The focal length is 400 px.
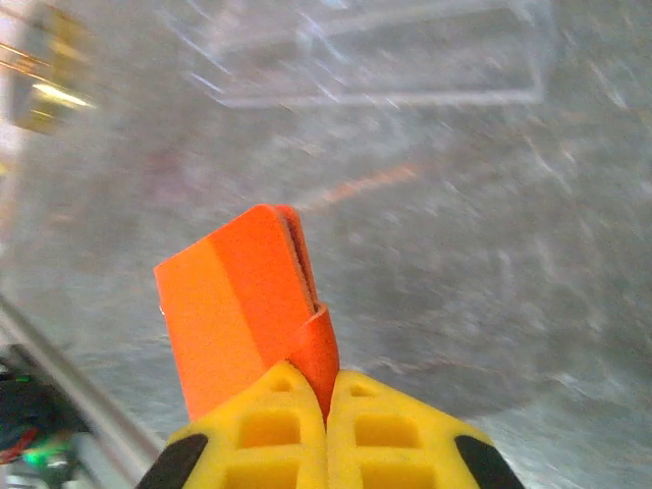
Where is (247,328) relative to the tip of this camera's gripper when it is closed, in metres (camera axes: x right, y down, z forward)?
(-0.023, -0.012, 0.013)

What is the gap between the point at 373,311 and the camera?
0.590ft

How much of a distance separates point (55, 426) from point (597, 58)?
467 millimetres

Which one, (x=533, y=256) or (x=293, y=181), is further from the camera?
(x=293, y=181)

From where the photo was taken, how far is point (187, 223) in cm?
27.5

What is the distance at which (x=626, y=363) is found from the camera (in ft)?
0.405

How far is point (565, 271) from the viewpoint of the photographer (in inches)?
5.37

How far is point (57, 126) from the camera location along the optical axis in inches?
18.09

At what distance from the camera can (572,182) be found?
138 mm

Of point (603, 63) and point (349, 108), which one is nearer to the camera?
point (603, 63)

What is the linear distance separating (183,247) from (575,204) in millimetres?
233

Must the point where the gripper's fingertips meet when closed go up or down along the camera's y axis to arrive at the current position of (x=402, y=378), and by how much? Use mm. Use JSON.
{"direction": "down", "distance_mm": 23}

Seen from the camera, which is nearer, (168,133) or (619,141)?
(619,141)

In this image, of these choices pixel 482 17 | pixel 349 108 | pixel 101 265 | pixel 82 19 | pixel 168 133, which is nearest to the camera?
pixel 482 17

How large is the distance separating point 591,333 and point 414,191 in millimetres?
85

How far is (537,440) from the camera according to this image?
0.444ft

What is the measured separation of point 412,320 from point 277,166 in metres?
0.117

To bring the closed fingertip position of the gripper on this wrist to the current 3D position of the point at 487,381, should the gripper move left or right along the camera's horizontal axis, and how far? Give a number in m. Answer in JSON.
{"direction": "right", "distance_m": 0.058}

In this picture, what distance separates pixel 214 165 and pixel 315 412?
224mm

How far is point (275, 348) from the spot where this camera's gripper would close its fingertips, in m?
0.017

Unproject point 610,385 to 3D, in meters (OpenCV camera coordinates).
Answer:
(0.089, 0.046, 0.125)

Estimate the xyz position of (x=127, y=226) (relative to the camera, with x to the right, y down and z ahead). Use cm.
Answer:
(-16.8, -1.2, 32.8)

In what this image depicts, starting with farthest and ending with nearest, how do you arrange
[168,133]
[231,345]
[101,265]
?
[101,265], [168,133], [231,345]

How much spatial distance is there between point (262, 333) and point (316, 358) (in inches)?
0.81

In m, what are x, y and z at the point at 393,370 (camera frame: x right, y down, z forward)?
(0.027, 0.055, 0.170)

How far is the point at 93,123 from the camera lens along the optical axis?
0.398 m

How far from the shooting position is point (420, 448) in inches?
2.43
